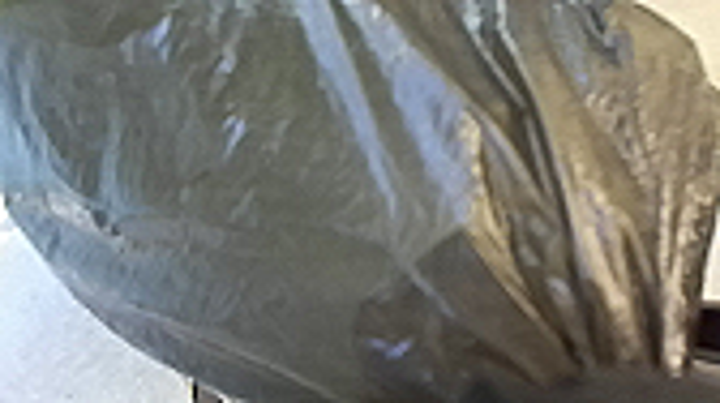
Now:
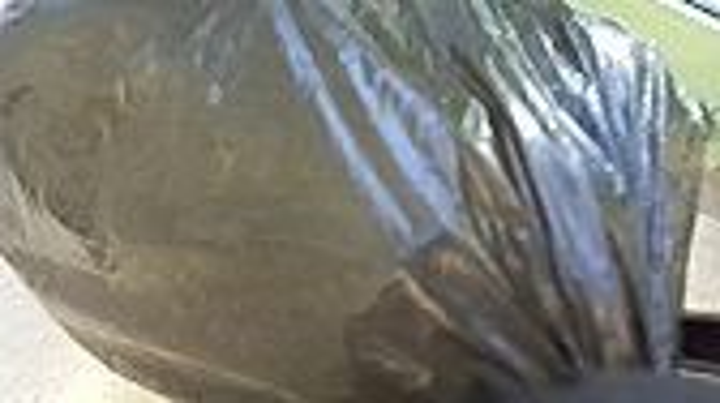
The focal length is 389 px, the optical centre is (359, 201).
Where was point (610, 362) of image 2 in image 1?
[617, 357]
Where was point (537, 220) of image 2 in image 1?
[553, 209]
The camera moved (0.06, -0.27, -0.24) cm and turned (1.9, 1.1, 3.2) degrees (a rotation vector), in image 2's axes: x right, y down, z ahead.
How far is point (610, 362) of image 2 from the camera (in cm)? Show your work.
Same point in image 1: (617, 357)
Lens distortion: small
Corrected for the turn = (617, 357) rotated by (-1.9, -1.1, -3.2) degrees = (618, 356)
Shift in x = 618 − 610 = 8 px, too small to triangulate
Estimated depth ≈ 11.0 cm
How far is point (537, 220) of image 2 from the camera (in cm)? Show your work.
Same point in image 1: (553, 209)
Lens distortion: small
Corrected for the turn = (553, 209) rotated by (-1.9, -1.1, -3.2) degrees = (544, 211)
Shift in y = 211 − 220 = -9 px, too small to triangulate
Estimated depth ≈ 10.9 cm
